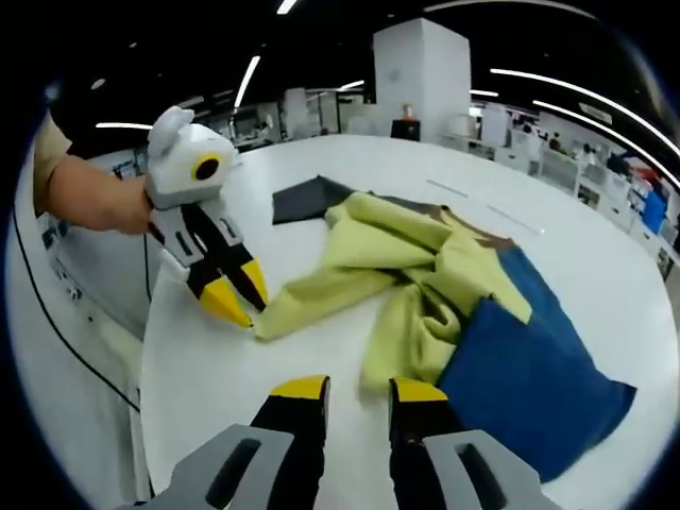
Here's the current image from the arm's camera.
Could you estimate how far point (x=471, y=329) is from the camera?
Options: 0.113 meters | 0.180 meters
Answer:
0.113 meters
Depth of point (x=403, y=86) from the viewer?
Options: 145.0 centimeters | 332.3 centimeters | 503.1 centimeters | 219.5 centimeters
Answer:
219.5 centimeters
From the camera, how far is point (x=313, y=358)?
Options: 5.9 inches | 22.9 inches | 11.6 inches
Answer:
5.9 inches
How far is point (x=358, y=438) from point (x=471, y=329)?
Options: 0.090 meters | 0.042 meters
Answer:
0.090 meters
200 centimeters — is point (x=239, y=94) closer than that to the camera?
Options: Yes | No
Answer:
No
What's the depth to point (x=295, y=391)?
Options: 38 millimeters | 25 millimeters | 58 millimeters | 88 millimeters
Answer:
88 millimeters
